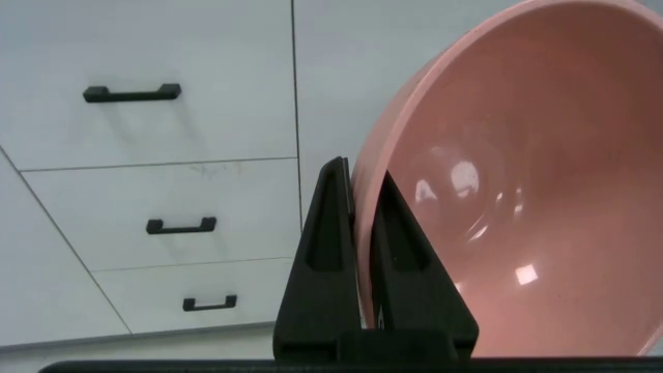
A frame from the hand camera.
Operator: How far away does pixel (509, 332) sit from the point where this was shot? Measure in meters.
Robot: About 0.152 m
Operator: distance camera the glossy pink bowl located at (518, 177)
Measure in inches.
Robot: About 6.5 in
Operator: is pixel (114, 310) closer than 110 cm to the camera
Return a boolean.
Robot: True
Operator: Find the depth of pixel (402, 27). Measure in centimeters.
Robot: About 38.9 cm
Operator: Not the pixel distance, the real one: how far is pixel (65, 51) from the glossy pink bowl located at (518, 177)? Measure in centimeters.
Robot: About 46.3 cm
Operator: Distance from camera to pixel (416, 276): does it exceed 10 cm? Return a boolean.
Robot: False
